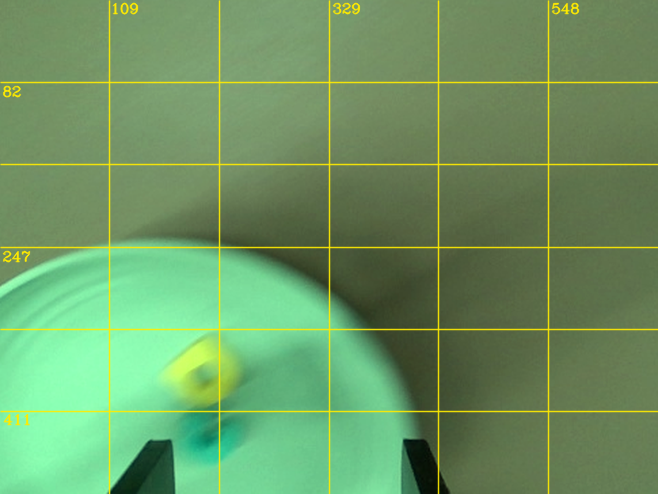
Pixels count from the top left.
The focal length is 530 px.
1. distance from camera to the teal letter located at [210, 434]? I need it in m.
0.219 m
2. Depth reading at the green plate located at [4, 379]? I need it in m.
0.204 m
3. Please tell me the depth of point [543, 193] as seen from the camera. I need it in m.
0.220 m
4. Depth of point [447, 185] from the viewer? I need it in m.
0.216 m
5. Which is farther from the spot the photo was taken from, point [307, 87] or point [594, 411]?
Point [594, 411]
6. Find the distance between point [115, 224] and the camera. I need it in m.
0.208 m
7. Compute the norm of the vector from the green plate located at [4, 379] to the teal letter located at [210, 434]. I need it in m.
0.085 m
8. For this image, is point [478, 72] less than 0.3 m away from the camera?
Yes
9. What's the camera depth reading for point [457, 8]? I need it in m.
0.203 m
